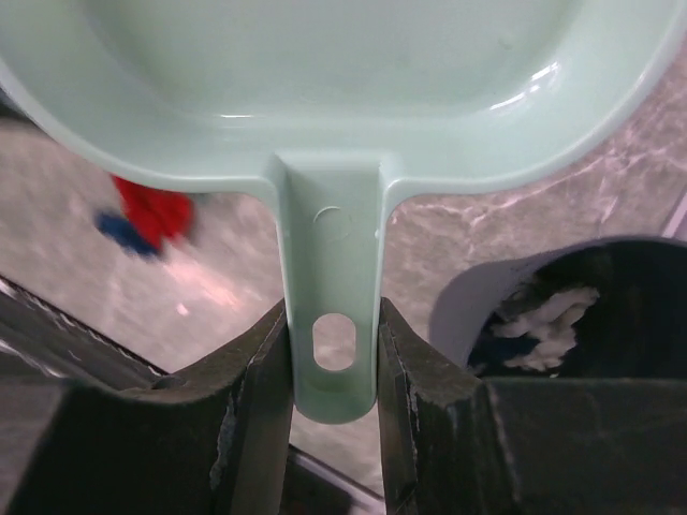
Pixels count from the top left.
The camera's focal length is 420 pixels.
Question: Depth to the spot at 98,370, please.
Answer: 19 inches

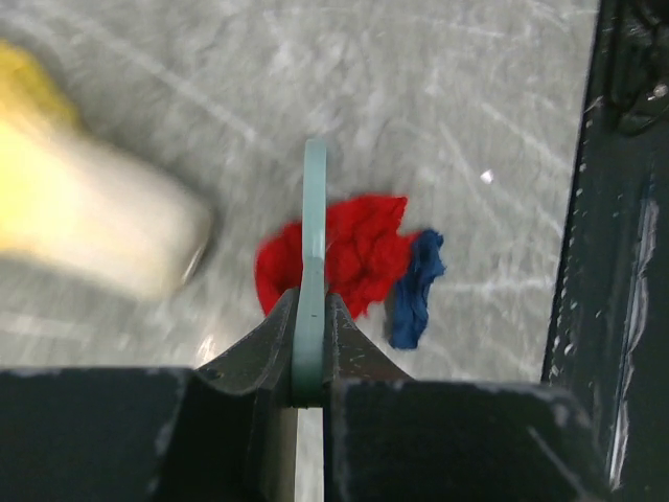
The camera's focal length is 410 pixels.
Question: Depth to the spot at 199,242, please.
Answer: 9 inches

